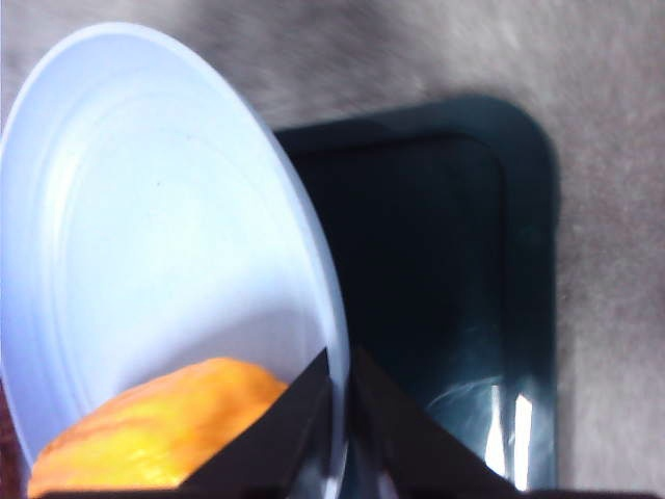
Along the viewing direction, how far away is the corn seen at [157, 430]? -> 0.124 m
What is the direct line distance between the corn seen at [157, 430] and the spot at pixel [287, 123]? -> 0.111 m
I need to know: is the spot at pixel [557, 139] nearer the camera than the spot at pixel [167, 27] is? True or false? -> True
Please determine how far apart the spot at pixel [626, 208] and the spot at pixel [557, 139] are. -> 0.025 m
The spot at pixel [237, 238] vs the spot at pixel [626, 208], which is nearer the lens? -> The spot at pixel [626, 208]
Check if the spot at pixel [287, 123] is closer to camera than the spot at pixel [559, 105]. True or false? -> False
